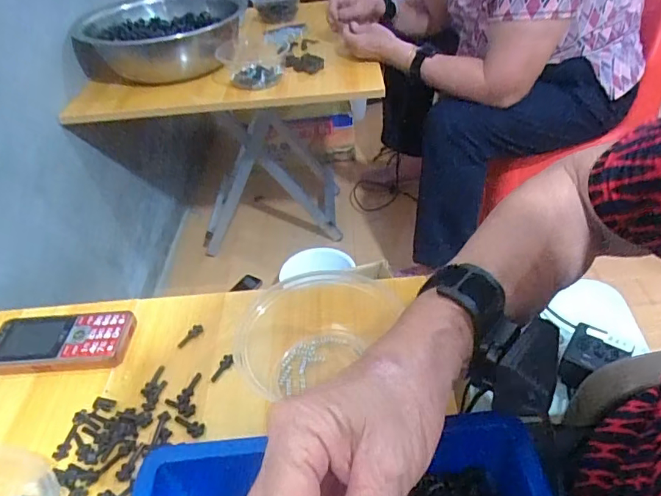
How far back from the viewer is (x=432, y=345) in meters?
0.25

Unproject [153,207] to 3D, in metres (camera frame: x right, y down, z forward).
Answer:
(-0.470, -0.106, 1.313)

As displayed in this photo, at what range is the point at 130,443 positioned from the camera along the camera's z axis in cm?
39.0

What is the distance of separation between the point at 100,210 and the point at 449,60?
78.1 cm

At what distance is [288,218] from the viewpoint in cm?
146.4

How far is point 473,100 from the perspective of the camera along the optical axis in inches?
34.38

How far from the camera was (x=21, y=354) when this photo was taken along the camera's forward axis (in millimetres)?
452

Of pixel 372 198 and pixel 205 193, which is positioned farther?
pixel 205 193

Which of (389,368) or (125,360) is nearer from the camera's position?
(389,368)

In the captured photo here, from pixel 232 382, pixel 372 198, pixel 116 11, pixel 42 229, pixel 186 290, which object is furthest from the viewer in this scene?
pixel 372 198

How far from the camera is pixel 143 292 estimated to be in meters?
1.19

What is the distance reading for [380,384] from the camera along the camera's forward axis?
0.23 meters

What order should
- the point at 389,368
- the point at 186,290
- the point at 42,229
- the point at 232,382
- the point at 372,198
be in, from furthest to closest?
1. the point at 372,198
2. the point at 186,290
3. the point at 42,229
4. the point at 232,382
5. the point at 389,368

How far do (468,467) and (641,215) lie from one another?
203 millimetres

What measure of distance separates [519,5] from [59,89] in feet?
2.71

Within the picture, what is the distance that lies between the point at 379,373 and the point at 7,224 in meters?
0.76

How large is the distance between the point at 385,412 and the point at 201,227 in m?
1.33

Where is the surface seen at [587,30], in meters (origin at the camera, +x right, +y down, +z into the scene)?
(0.457, -0.385, 0.847)

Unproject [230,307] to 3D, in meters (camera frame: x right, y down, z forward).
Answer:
(-0.101, 0.061, 0.496)

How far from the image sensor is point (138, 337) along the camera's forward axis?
471mm

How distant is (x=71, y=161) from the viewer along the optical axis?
967mm

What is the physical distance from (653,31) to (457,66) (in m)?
0.43

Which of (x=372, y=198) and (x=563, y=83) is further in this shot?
(x=372, y=198)
